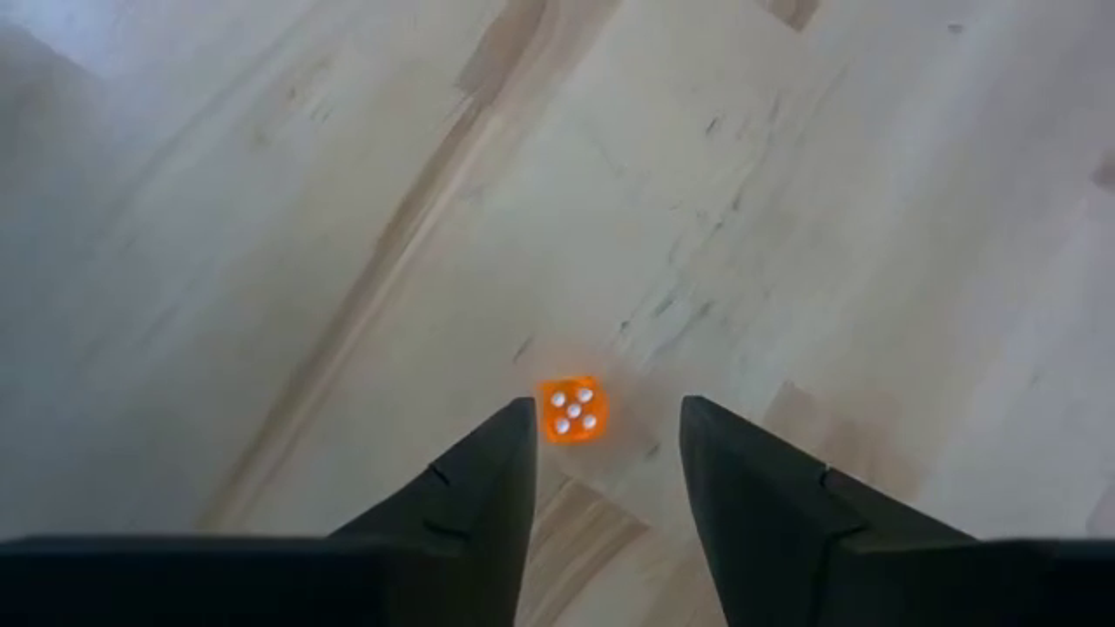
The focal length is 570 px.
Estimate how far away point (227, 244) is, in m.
0.133
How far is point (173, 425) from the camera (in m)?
0.129
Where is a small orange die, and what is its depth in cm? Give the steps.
Pixel: (570, 397)
Opposite edges: (570, 379), (578, 441)
Size in the image = sqrt((578 - 570)^2 + (441 - 379)^2) = 63 px
Actual size: about 1.4 cm
Depth = focal length * actual size / size in the image = 570 * 1.4 / 63 = 12.7 cm
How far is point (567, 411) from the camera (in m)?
0.126
